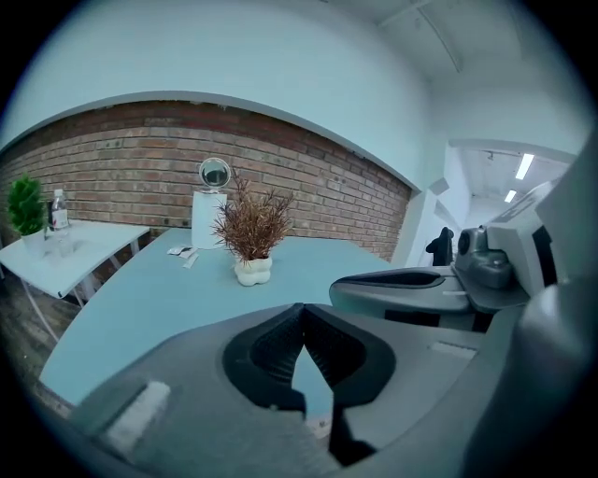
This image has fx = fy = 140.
Input: distance camera point (210, 297)
Tell me briefly.
Output: I'd estimate 27.3 cm.
Input: what is distance of point (204, 212) to the camera
Tell me briefly.
Output: Approximately 44.5 cm.
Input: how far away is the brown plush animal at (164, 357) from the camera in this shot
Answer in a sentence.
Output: I can't answer that: there isn't a brown plush animal in the photo.
